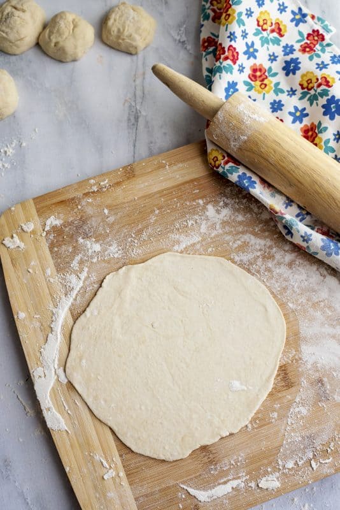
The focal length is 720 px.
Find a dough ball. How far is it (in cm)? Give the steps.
Location: (67, 37)
Endpoints: (40, 45), (93, 29)
Apparent span = sqrt((93 - 40)^2 + (45 - 29)^2) = 55 px
True span: about 5.9 cm
Distance from the camera = focal length * true span / apparent span = 720 * 5.9 / 55 = 77.2 cm
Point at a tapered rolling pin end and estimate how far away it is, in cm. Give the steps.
Location: (189, 91)
Endpoints: (152, 65), (218, 111)
Apparent span = sqrt((218 - 152)^2 + (111 - 65)^2) = 80 px
True span: about 7.7 cm
Distance from the camera = focal length * true span / apparent span = 720 * 7.7 / 80 = 69.3 cm
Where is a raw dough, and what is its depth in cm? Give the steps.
Location: (177, 352)
Endpoints: (85, 400), (274, 301)
Apparent span = sqrt((274 - 85)^2 + (400 - 301)^2) = 213 px
True span: about 21.0 cm
Distance from the camera = focal length * true span / apparent span = 720 * 21.0 / 213 = 71.0 cm
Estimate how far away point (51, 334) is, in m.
0.729
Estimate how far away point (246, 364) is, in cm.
70.3
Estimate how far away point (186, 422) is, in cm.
69.7
